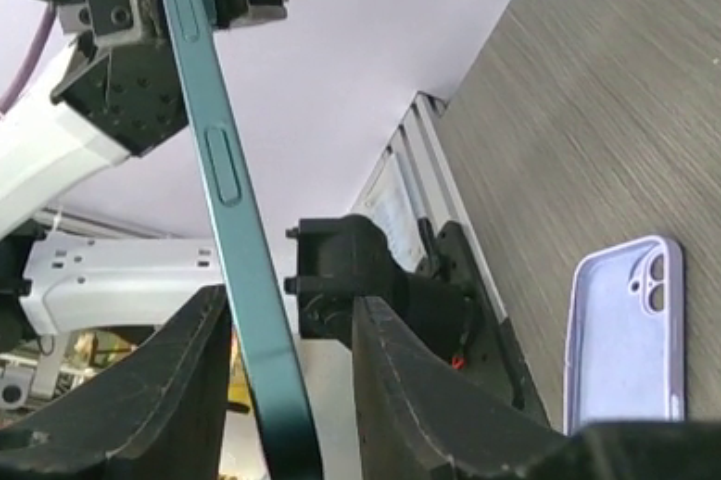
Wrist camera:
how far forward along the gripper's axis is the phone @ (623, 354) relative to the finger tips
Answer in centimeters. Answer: Measured along the approach axis, the fingertips are short of the phone @ (623, 354) by 11.8 cm.
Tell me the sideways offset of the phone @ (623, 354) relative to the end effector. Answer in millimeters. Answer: Lining my fingers up with the phone @ (623, 354) takes a sideways move of 180 mm to the right.
